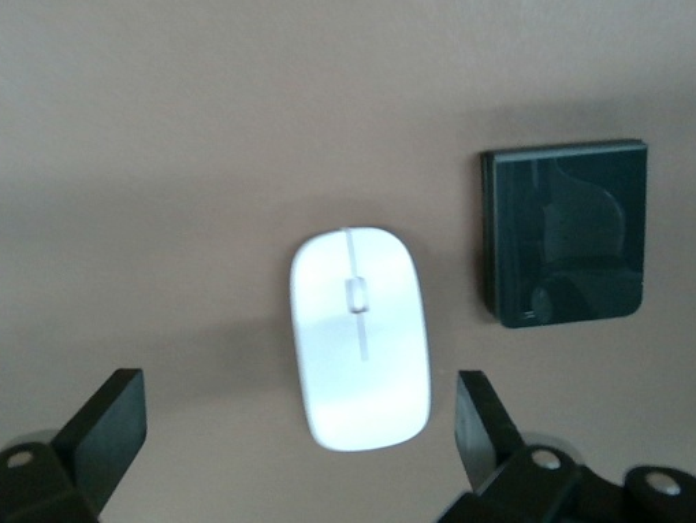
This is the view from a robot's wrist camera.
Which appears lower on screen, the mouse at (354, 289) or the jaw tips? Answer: the jaw tips
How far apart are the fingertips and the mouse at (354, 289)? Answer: 7.4 centimeters
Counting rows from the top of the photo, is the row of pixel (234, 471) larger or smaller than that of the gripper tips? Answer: larger
